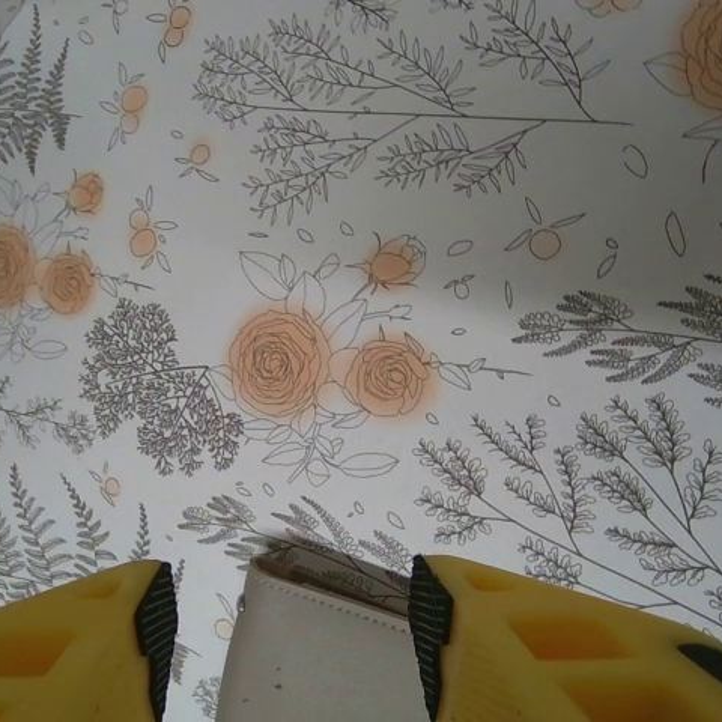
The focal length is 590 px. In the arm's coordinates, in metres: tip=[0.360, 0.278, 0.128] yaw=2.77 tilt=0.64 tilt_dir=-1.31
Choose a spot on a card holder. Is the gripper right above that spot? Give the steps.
Card holder: pixel (316, 653)
Going straight down, the gripper lands at: (424, 486)
Gap right in the image ≈ -0.034 m
Gap up in the image ≈ -0.055 m
Image right, in the arm's axes = (cos(yaw), sin(yaw)) = (cos(2.77), sin(2.77)) = (-0.932, 0.363)
Image up, in the arm's axes = (-sin(yaw), cos(yaw)) = (-0.363, -0.932)
Move = gap right * image right + gap up * image up = -0.034 * (-0.932, 0.363) + (-0.055) * (-0.363, -0.932) = (0.052, 0.039) m
Goal = tip + move = (0.360, 0.278) + (0.052, 0.039) = (0.412, 0.317) m
Distance to move = sqrt(0.052^2 + 0.039^2) = 0.065 m
Lined up (within 0.02 m)? 0.065 >= 0.02, so no
